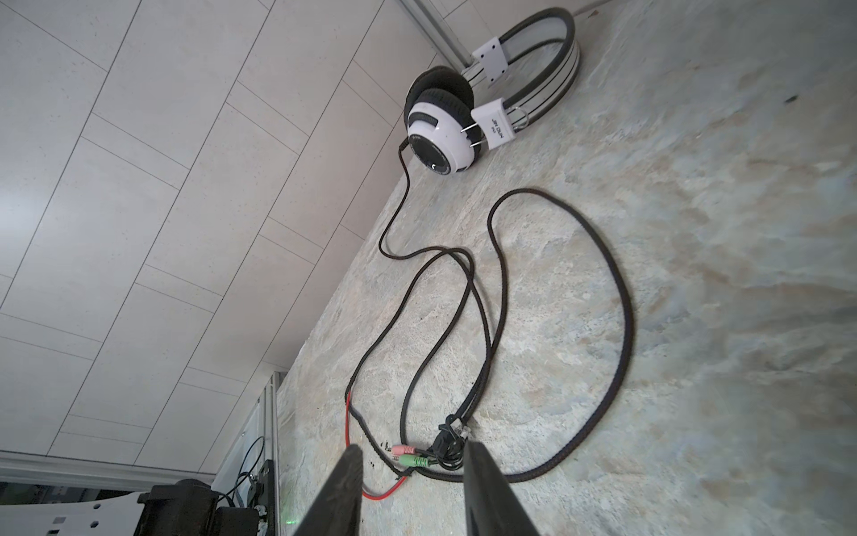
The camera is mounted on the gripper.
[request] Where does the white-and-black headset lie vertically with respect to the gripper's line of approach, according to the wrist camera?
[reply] Up 8.1 cm
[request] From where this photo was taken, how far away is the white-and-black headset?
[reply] 35.0 cm
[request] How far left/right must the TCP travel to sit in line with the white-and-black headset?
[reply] Right 4.1 cm
